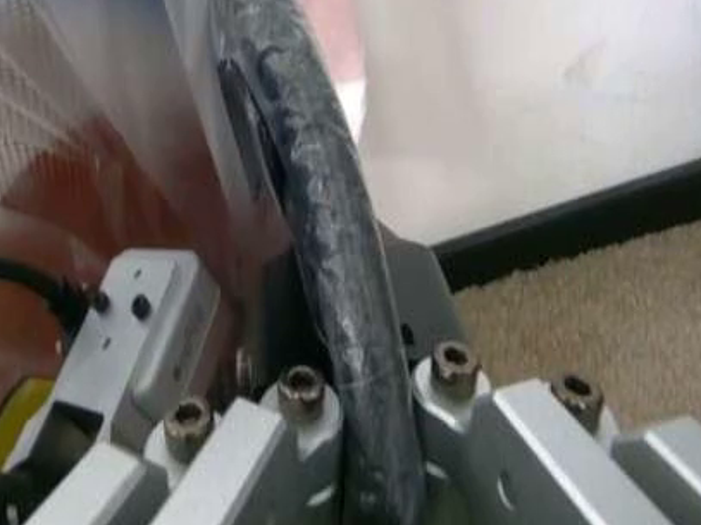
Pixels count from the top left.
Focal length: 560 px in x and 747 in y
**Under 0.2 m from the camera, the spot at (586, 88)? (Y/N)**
N

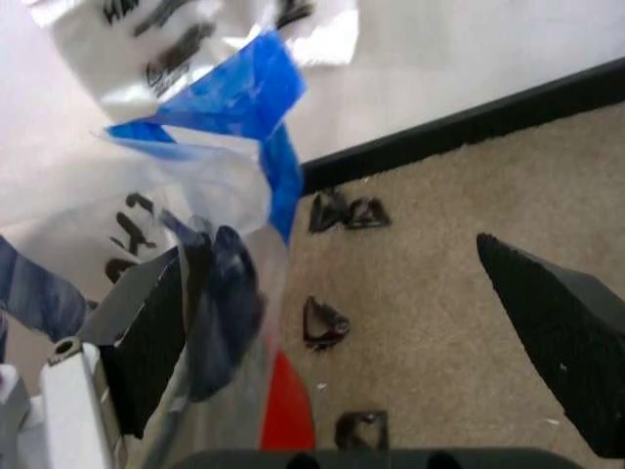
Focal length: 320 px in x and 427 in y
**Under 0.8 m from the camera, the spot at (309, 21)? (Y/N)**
Y

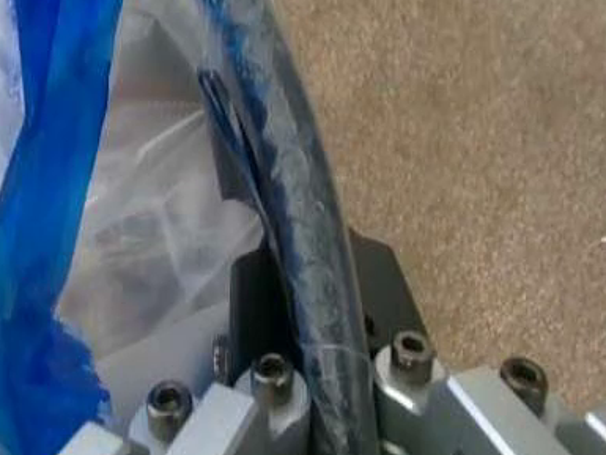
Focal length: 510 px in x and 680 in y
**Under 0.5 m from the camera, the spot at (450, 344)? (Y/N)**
Y

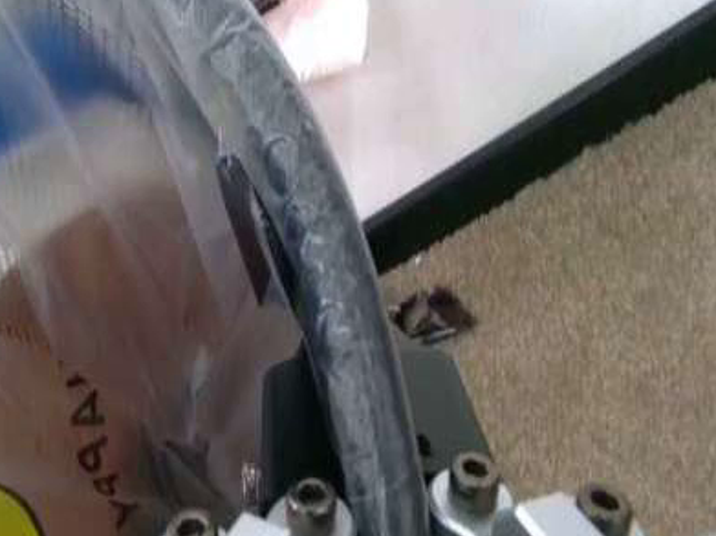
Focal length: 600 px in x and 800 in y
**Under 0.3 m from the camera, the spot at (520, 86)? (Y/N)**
N

